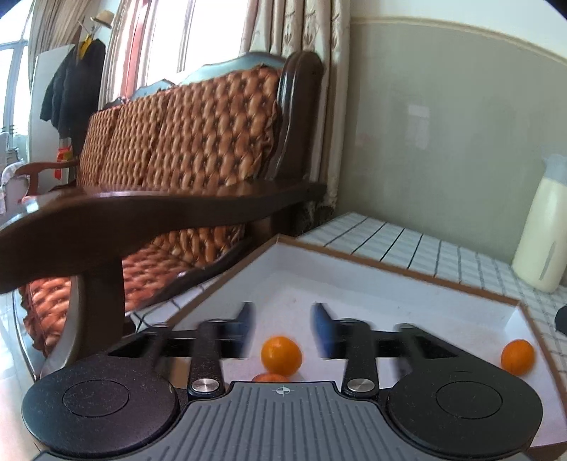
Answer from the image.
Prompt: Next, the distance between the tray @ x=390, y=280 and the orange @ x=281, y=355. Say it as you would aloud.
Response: one hundred seventy-eight millimetres

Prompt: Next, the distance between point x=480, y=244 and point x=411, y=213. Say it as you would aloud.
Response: one hundred ninety-six millimetres

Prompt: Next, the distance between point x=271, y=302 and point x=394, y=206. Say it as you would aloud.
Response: four hundred eighty-one millimetres

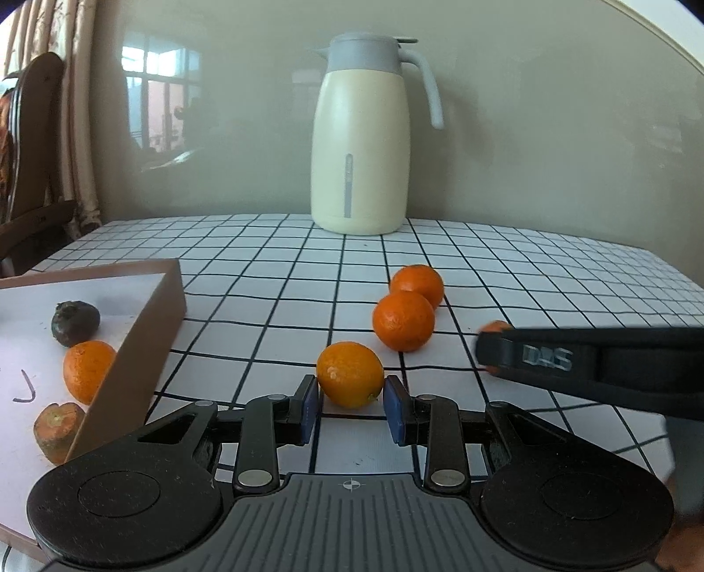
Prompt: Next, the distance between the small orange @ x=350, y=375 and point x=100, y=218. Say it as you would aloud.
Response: seven hundred four millimetres

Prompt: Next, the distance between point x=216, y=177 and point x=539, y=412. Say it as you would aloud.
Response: five hundred seventy-two millimetres

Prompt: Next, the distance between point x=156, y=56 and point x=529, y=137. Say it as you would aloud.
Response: six hundred ninety-seven millimetres

